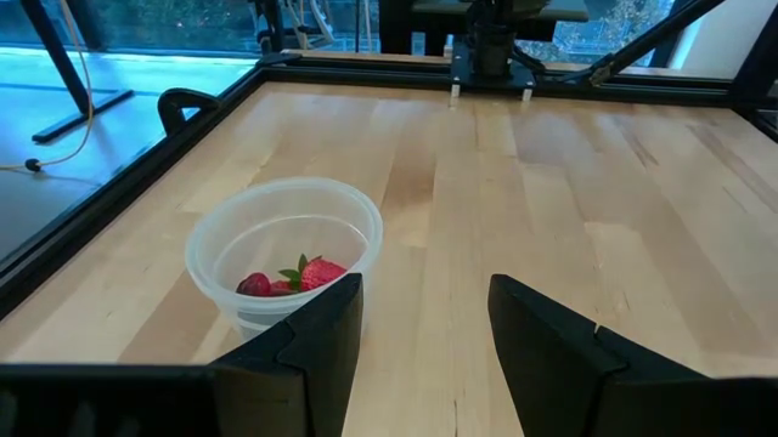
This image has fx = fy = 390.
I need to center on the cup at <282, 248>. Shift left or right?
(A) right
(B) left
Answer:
B
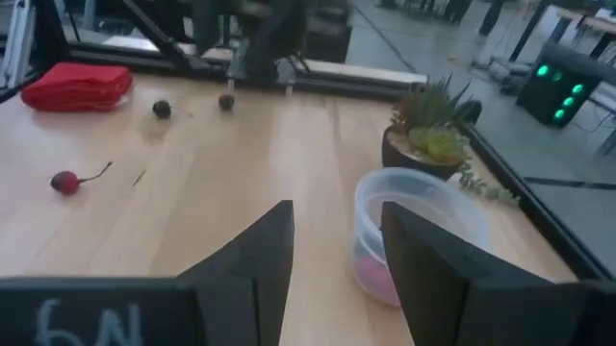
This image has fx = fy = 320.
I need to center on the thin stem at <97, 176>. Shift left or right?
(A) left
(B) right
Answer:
A
